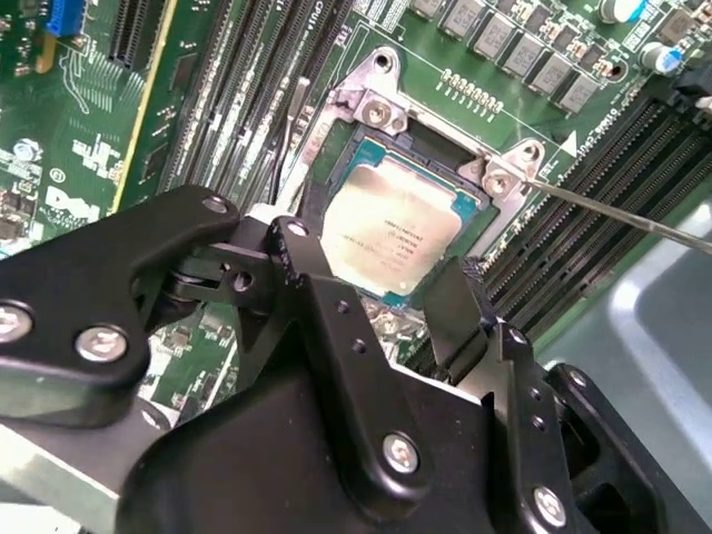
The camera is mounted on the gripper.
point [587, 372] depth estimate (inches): 6.5
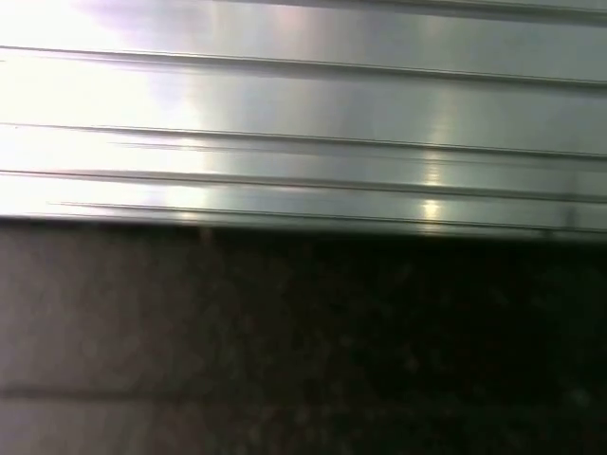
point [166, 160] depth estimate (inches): 7.7
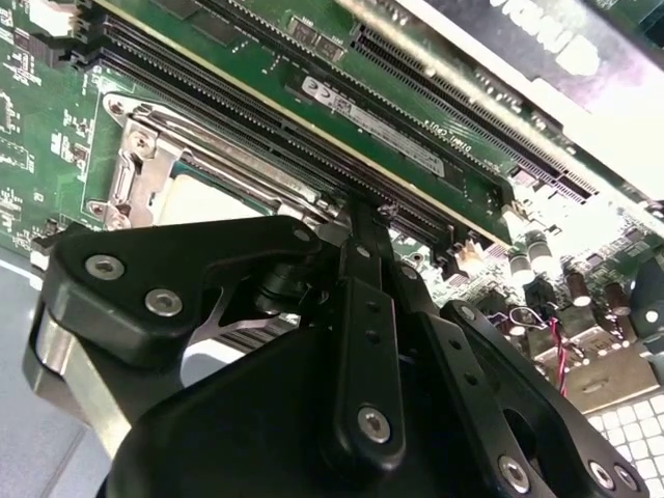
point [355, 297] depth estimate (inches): 3.6
